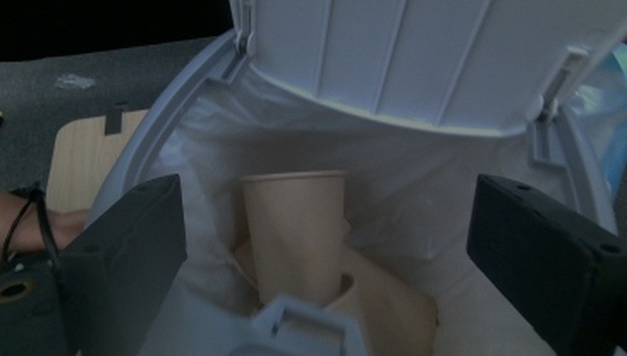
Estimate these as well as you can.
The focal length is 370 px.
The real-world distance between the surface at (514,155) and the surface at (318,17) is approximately 119 millimetres.
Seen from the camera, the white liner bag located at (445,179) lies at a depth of 250 millimetres.
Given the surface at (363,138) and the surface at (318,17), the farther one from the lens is the surface at (363,138).
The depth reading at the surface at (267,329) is 109 millimetres.
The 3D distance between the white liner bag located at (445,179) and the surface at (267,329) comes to 179 millimetres.
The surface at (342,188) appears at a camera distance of 241 millimetres.
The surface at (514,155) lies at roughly 193 millimetres from the camera.
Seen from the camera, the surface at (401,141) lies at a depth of 242 millimetres.
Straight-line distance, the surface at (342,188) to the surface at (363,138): 35 millimetres.
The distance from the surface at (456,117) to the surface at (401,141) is 55 millimetres.
